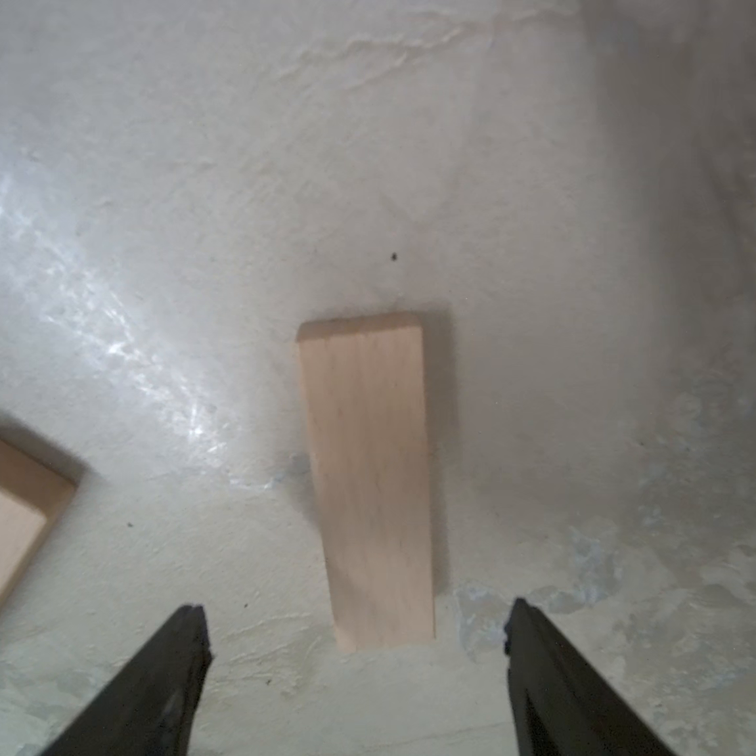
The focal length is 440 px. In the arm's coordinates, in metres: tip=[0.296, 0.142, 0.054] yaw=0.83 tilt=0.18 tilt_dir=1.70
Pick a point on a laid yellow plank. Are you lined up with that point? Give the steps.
Laid yellow plank: at (358, 356)
Where the gripper would land: (349, 557)
Offset right in the image ~ 0.002 m
Offset up in the image ~ 0.053 m
Image right, in the arm's axes = (cos(yaw), sin(yaw)) = (cos(0.83), sin(0.83)) = (0.675, 0.738)
Image up, in the arm's axes = (-sin(yaw), cos(yaw)) = (-0.738, 0.675)
Move = offset right * image right + offset up * image up = 0.002 * (0.675, 0.738) + 0.053 * (-0.738, 0.675) = (-0.038, 0.037) m
Goal = tip + move = (0.296, 0.142) + (-0.038, 0.037) = (0.258, 0.179) m
Length of the move = sqrt((-0.038)**2 + 0.037**2) = 0.053 m
Lined up (within 0.02 m)? 0.053 >= 0.02, so no
